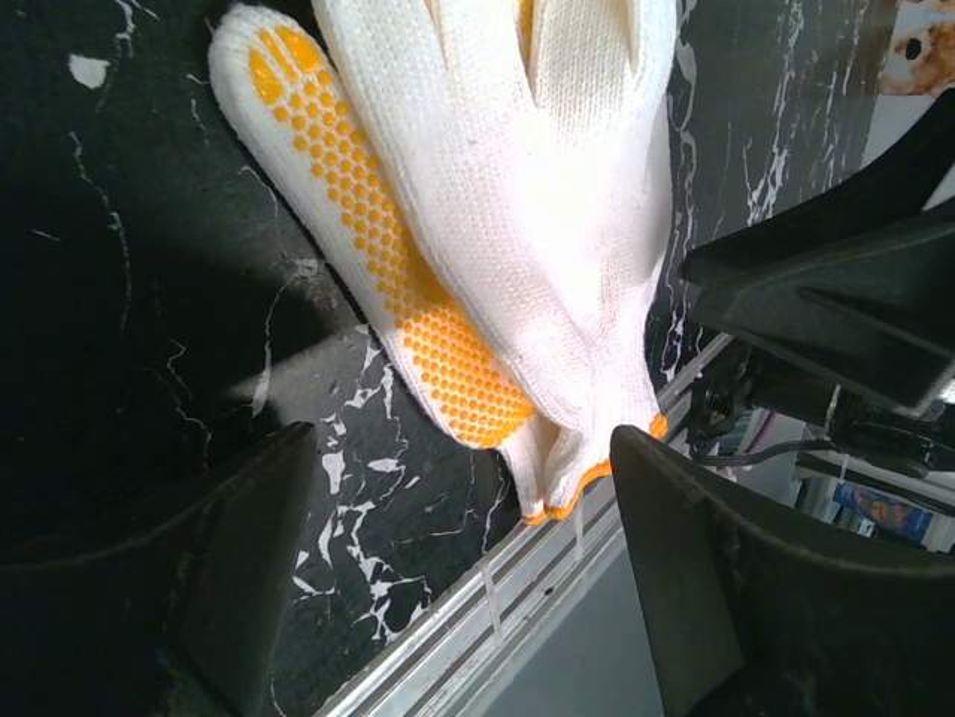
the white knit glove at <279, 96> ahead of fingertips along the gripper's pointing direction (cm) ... 3.6
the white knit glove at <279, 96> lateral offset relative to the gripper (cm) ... 3.8 to the left
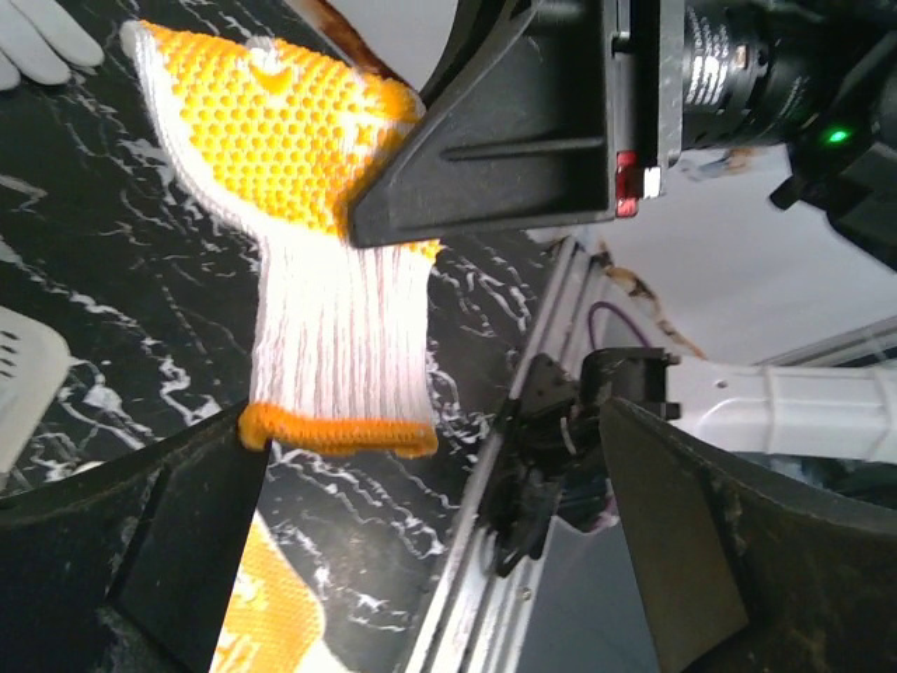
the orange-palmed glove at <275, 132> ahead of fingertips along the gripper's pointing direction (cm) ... 5.5
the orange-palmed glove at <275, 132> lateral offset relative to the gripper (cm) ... 4.3 to the left
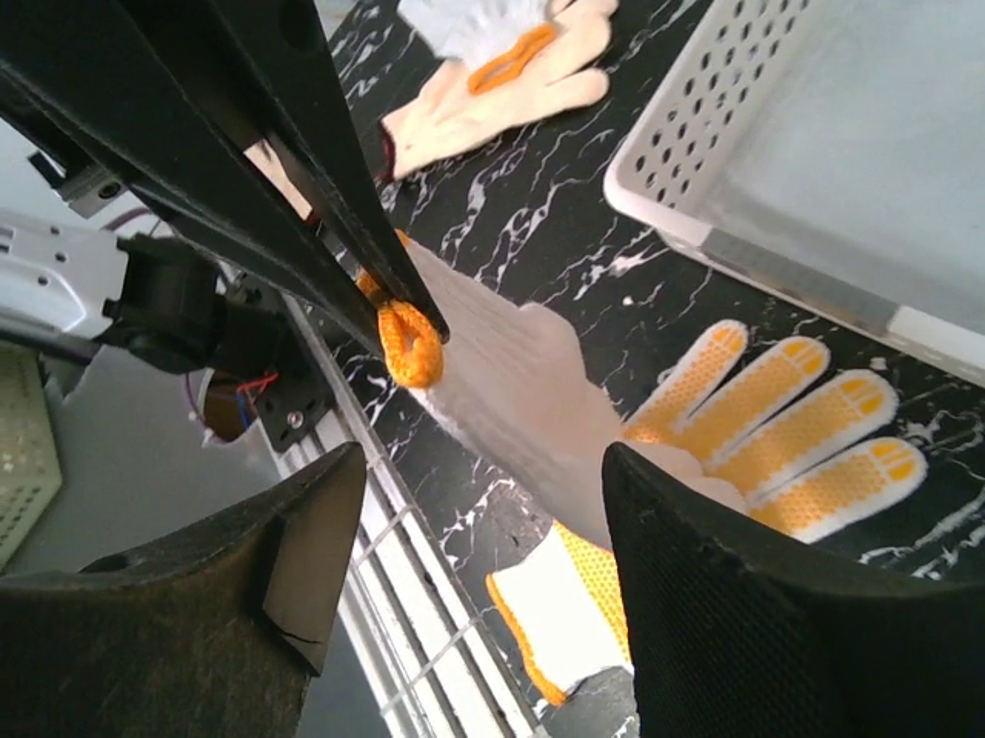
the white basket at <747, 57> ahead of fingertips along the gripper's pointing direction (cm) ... 25.5
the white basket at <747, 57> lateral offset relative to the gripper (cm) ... 13.7 to the right
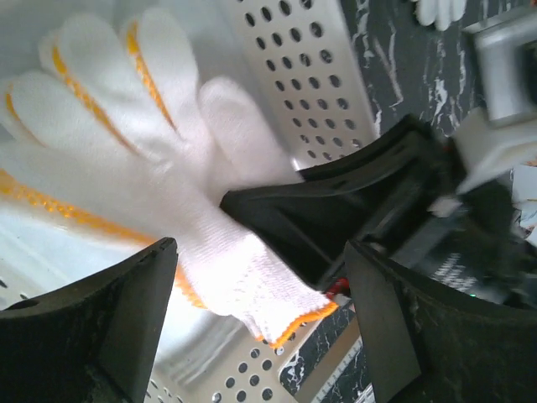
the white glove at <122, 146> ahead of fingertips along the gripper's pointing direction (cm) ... 5.6
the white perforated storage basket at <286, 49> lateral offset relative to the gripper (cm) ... 1.4 to the right
